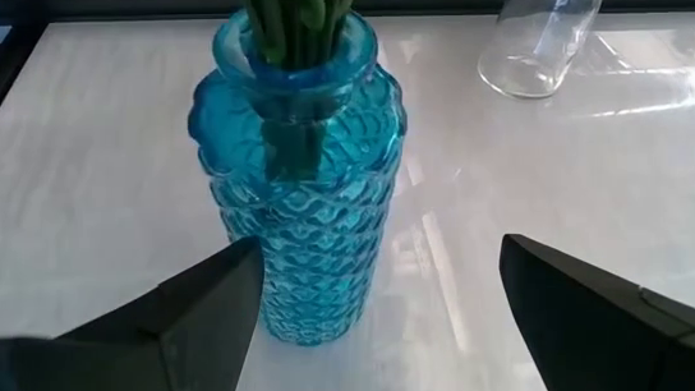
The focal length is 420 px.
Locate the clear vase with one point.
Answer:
(539,26)

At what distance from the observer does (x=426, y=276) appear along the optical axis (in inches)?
8.28

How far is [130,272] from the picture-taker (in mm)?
205

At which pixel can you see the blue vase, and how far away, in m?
[297,192], 0.100 m

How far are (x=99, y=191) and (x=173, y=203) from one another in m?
0.045

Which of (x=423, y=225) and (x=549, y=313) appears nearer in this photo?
(x=549, y=313)

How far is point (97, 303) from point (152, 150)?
9.8 centimetres

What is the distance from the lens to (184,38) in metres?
0.322

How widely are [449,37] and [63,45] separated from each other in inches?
11.88

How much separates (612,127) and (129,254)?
1.012 feet

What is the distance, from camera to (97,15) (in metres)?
0.330

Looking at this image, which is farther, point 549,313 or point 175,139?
point 175,139

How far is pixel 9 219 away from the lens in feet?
0.717

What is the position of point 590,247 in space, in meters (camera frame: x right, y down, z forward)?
(0.130, 0.028, 0.224)

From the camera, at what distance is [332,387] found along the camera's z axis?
0.178m

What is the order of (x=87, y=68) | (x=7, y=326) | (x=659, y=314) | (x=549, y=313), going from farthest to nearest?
(x=87, y=68)
(x=7, y=326)
(x=549, y=313)
(x=659, y=314)

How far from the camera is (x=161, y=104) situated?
0.277m

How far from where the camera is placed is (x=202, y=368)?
7.1 cm

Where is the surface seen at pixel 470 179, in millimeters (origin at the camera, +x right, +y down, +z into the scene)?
(73, -10, 248)
